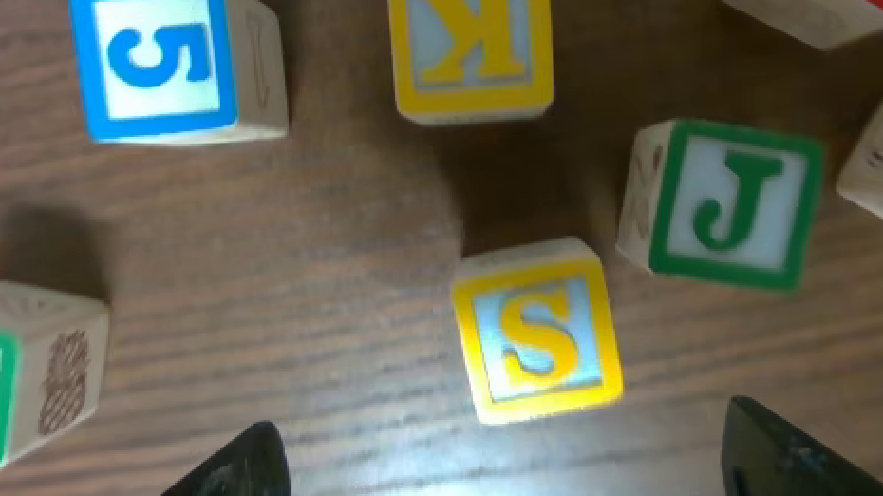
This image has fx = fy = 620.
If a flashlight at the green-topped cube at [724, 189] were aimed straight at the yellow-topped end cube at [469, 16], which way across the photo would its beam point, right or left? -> left
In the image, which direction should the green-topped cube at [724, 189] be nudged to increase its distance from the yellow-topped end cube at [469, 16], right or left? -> right
